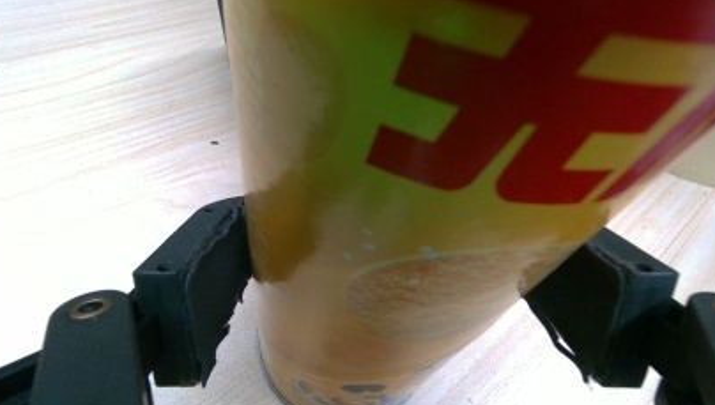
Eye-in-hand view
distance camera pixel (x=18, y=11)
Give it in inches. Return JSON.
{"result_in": 10.5}
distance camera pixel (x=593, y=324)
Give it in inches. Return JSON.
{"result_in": 3.0}
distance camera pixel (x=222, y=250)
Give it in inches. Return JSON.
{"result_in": 3.1}
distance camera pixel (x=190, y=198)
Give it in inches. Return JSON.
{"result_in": 7.4}
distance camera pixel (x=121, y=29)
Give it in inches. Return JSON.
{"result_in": 10.7}
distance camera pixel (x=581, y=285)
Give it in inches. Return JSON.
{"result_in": 3.1}
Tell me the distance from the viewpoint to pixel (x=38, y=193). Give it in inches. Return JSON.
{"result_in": 6.9}
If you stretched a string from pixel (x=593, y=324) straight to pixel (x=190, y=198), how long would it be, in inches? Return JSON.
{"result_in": 6.8}
